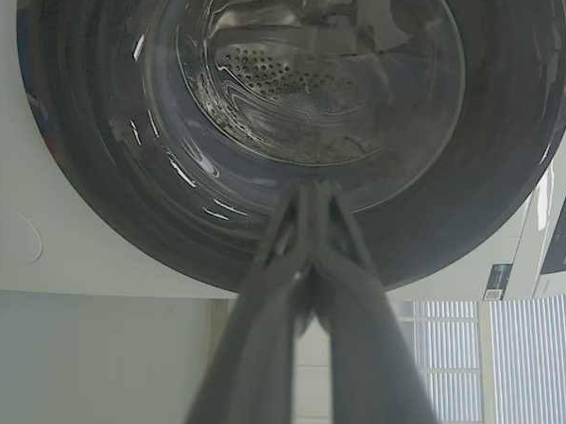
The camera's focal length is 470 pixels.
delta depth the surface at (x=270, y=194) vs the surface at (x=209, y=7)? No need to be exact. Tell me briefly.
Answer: About 0.11 meters further away.
